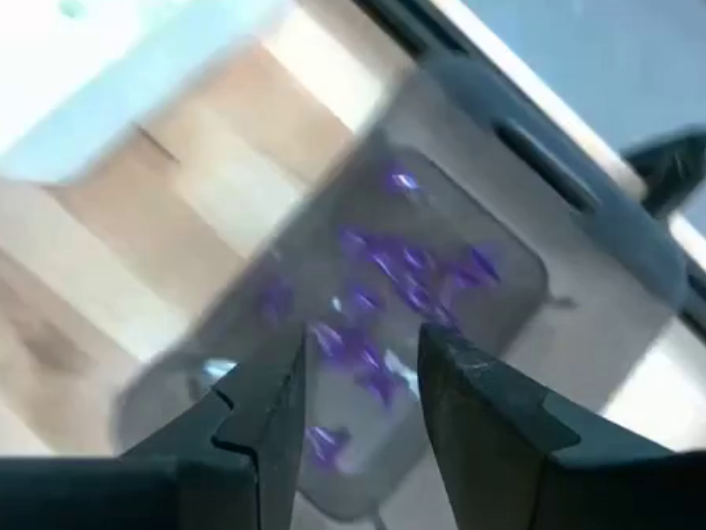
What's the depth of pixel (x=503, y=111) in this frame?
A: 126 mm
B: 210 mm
B
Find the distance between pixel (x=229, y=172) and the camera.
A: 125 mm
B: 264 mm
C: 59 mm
B
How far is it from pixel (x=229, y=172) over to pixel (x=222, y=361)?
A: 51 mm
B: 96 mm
B
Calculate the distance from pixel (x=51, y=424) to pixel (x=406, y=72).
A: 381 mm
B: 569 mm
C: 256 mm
C
